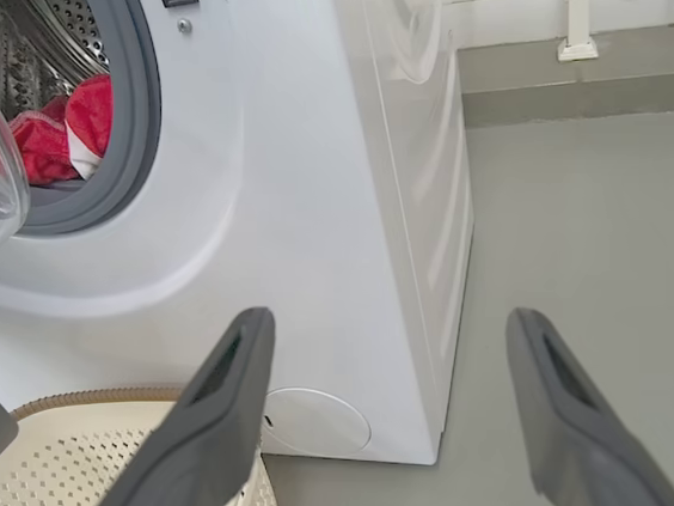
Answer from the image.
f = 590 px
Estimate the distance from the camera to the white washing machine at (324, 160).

It's roughly 15.3 inches from the lens.

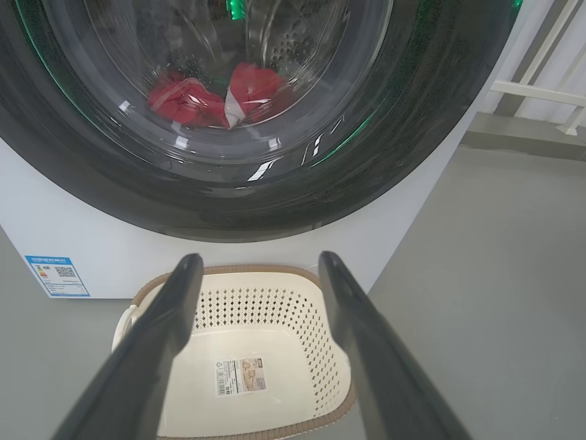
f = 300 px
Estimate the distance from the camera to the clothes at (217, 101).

It's roughly 15.9 inches from the lens.

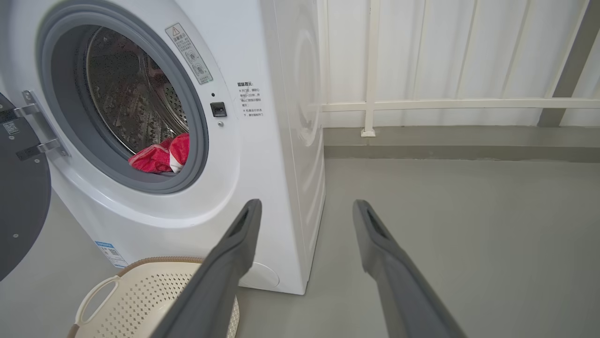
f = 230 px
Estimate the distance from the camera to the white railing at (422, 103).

It's roughly 46.7 inches from the lens.

